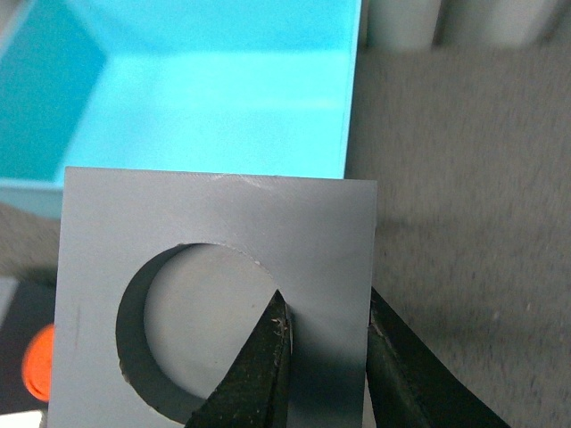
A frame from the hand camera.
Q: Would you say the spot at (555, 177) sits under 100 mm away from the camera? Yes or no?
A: no
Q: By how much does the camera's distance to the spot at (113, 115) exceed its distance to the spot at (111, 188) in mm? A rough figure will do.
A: 305 mm
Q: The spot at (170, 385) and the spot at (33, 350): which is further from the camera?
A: the spot at (33, 350)
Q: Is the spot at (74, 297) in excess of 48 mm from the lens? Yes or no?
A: yes
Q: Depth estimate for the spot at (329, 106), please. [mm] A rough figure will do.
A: 361 mm
